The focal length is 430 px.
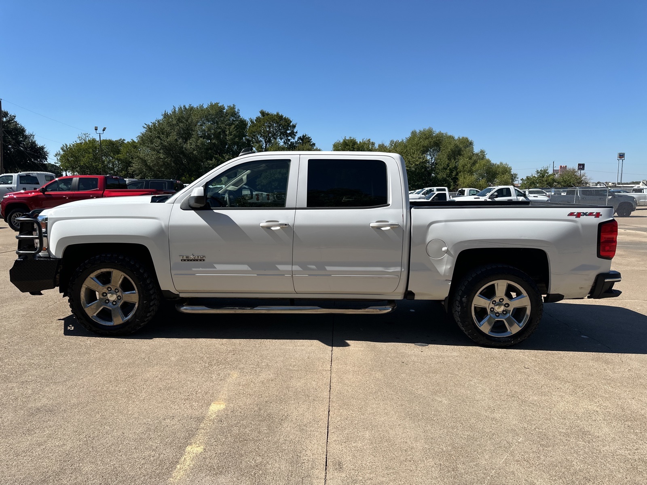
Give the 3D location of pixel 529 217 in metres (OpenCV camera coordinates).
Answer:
(2.02, -0.25, 4.21)

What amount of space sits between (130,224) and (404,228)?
9.07ft

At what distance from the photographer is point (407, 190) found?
4312mm

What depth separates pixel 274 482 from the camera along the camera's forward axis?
7.73ft

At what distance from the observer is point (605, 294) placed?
428 centimetres

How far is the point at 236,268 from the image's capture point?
173 inches

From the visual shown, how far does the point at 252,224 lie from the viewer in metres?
4.31

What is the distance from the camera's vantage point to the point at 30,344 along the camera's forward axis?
4332 mm

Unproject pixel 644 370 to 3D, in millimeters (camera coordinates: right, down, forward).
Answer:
(2905, 1154, 3898)

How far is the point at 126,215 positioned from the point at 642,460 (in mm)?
4615

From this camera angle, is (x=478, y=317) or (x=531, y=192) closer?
(x=478, y=317)

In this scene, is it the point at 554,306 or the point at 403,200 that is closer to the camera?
the point at 403,200

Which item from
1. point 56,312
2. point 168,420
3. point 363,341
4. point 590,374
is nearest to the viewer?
point 168,420

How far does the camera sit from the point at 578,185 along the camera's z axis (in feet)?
247

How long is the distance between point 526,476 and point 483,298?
2.10 m

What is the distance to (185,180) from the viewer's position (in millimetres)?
54688

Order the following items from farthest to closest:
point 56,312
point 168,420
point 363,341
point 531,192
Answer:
1. point 531,192
2. point 56,312
3. point 363,341
4. point 168,420

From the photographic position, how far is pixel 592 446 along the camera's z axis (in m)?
2.72

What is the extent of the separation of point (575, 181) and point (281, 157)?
83.5m

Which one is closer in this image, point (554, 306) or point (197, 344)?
point (197, 344)

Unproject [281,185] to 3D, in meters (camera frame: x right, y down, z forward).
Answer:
(-0.43, -0.59, 4.43)

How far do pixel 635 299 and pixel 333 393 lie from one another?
217 inches

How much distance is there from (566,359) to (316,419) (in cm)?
265
